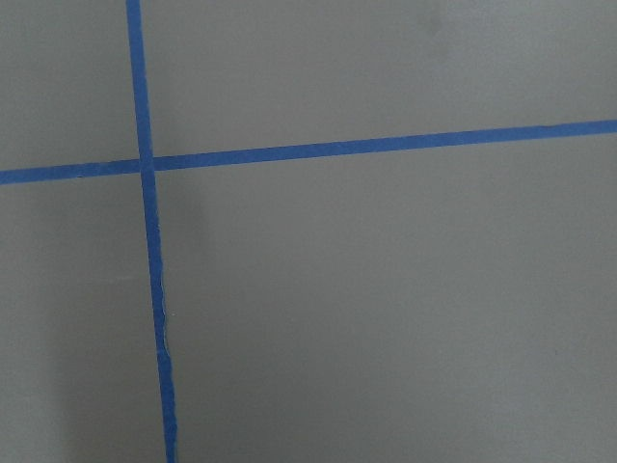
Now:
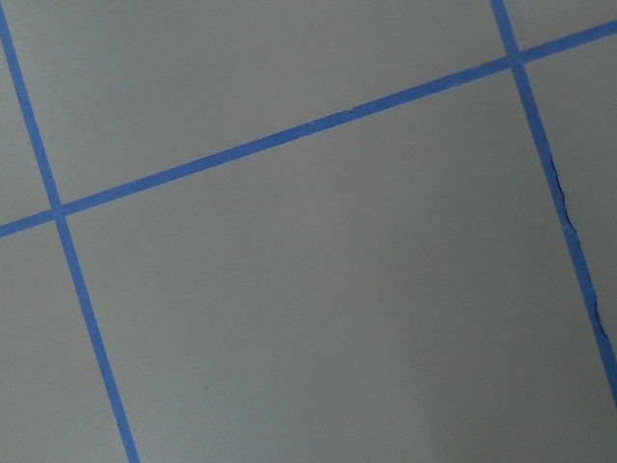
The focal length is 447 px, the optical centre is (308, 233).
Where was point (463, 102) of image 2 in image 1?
[83, 196]
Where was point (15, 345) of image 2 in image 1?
out of view
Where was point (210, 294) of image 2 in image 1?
out of view
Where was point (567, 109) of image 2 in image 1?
[188, 230]
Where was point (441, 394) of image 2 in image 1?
out of view
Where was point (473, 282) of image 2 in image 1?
[52, 390]
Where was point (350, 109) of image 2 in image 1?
out of view
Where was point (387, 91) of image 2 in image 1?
[5, 163]
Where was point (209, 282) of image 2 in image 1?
out of view
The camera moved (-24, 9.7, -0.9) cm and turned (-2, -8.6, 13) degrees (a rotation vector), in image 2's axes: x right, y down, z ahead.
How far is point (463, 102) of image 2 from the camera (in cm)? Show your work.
In image 1: (83, 196)
Lens distortion: small
Corrected for the turn = (83, 196) rotated by (2, 8.6, -13) degrees = (157, 224)
Disparity in x = 157 - 463 = -306 px
Pixels from centre = 157 - 308 = -151 px
Depth = (focal length * move right - pixels from centre * move ahead) / disparity = (447 * (-24) - (-151) * (-0.9)) / (-306) = (-10728 - 135.9) / (-306) = -10863.9 / (-306) = 35.5 cm
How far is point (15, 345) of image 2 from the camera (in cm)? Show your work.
In image 1: out of view, so can't triangulate
Depth ≈ 40.3 cm
